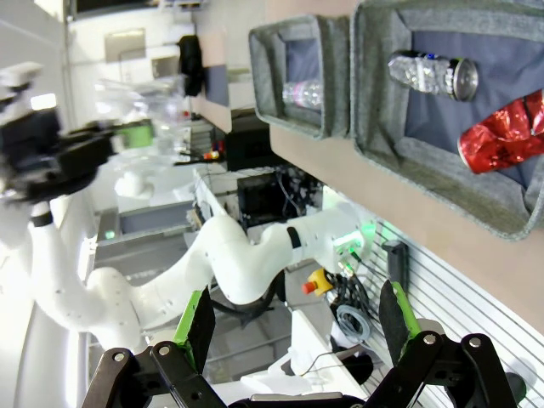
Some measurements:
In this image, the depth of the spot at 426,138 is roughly 0.382 m.
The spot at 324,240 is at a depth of 0.776 m.
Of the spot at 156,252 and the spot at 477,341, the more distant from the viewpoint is the spot at 156,252.
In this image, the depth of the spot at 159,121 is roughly 0.304 m.
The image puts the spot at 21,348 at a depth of 1.614 m.
